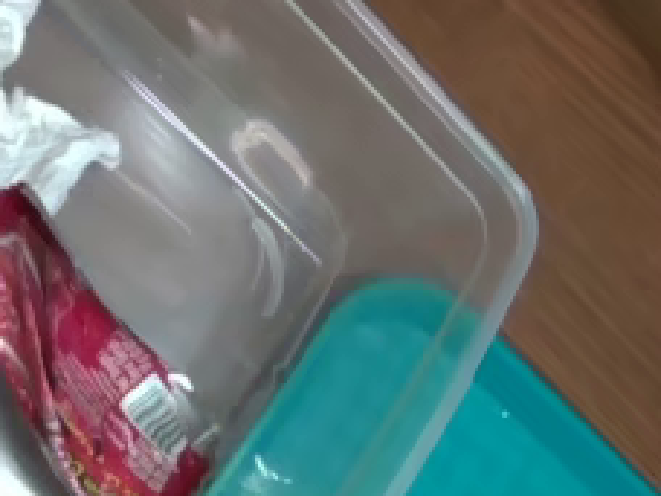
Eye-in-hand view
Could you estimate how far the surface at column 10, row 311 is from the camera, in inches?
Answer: I'd estimate 11 in.
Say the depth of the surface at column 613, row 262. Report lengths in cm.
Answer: Roughly 49 cm from the viewpoint.
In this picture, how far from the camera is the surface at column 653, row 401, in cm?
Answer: Estimated at 49 cm.
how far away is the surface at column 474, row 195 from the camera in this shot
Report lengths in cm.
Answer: 32 cm or so.
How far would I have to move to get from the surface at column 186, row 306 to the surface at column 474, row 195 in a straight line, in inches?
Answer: Somewhere around 4 in.
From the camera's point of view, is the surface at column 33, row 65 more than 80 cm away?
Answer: no
